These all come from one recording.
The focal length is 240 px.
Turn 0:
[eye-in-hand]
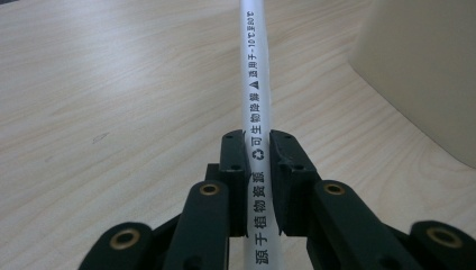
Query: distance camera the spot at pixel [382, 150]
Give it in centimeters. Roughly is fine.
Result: 17 centimeters
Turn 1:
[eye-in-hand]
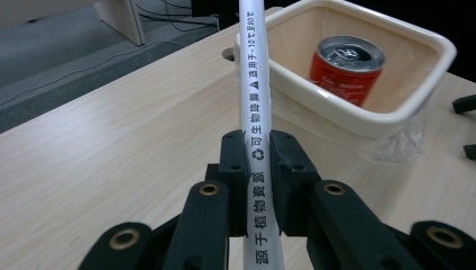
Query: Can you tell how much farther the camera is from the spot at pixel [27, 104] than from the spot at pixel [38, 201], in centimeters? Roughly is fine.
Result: 98 centimeters
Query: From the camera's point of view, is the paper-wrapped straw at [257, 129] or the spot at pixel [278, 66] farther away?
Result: The spot at pixel [278, 66]
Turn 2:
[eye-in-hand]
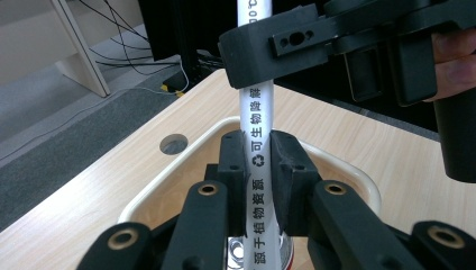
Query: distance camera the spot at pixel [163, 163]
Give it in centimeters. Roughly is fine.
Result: 40 centimeters
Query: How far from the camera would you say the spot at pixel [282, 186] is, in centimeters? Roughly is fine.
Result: 8 centimeters
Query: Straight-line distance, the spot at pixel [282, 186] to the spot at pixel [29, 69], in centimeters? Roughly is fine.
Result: 162 centimeters
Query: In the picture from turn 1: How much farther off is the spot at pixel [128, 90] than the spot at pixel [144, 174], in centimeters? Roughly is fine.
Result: 10 centimeters
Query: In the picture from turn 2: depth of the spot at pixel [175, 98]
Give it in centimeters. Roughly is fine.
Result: 157 centimeters
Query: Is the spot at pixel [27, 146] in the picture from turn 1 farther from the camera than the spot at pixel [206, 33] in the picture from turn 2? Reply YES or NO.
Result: NO
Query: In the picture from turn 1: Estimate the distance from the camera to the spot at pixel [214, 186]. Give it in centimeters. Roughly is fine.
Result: 7 centimeters
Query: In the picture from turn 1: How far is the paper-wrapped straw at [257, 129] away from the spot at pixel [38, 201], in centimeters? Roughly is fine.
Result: 29 centimeters
